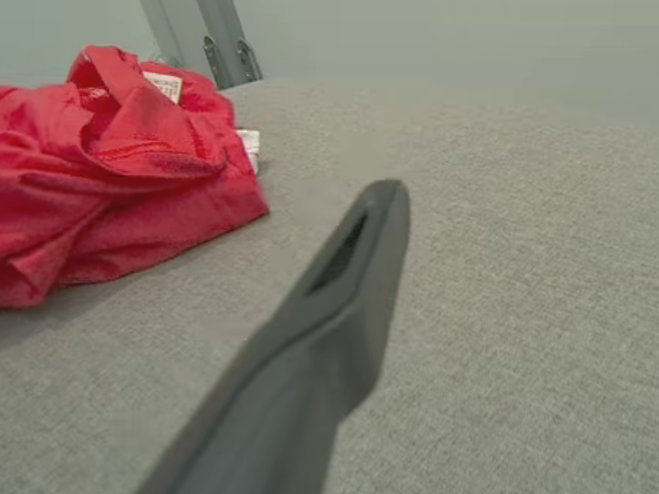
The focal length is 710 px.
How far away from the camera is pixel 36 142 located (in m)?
0.360

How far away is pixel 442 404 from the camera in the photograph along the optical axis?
9.10 inches

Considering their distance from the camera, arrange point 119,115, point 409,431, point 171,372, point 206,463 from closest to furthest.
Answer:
point 206,463, point 409,431, point 171,372, point 119,115

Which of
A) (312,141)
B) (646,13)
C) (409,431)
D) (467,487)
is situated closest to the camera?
(467,487)

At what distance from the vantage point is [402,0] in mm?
869

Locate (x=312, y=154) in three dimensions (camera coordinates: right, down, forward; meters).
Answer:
(-0.009, -0.053, 0.421)

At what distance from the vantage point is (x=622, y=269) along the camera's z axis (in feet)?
0.836

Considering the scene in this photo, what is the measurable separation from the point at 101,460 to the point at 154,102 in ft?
0.606

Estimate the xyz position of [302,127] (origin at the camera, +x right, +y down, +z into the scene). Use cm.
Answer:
(-1.6, -7.6, 46.7)

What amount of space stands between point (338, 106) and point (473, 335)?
274mm

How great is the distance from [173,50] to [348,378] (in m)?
1.157

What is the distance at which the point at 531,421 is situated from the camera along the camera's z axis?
214 millimetres

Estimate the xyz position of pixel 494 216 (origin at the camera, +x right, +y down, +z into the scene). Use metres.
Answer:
(0.072, -0.012, 0.311)

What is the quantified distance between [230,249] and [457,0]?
0.563 m

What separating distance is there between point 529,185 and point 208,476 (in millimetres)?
278

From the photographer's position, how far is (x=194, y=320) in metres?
0.314

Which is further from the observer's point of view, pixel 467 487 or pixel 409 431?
pixel 409 431

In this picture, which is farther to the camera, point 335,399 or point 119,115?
point 119,115

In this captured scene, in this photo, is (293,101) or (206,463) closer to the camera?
(206,463)

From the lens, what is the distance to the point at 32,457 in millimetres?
282

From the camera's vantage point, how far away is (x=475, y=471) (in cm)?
20.8

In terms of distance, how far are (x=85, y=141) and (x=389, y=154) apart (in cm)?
14.5

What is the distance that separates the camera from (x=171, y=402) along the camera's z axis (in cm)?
27.7
